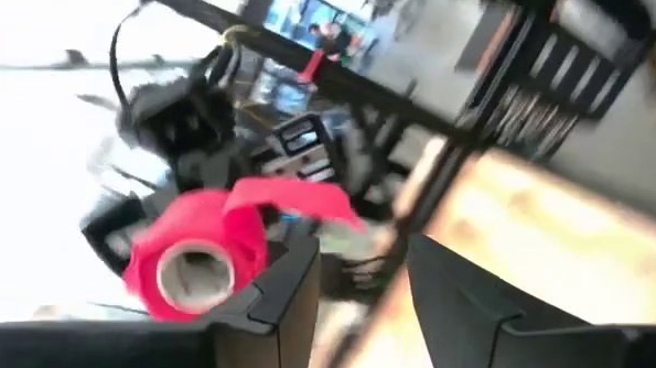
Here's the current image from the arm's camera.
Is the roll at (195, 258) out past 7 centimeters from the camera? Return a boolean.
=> True
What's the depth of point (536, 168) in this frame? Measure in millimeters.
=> Around 466 millimeters
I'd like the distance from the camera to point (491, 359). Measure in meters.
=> Around 0.064 meters
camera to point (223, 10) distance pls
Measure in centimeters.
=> Around 52.8 centimeters
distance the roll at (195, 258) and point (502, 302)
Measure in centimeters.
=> Around 11.8 centimeters
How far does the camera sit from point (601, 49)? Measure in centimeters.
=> Around 56.3 centimeters
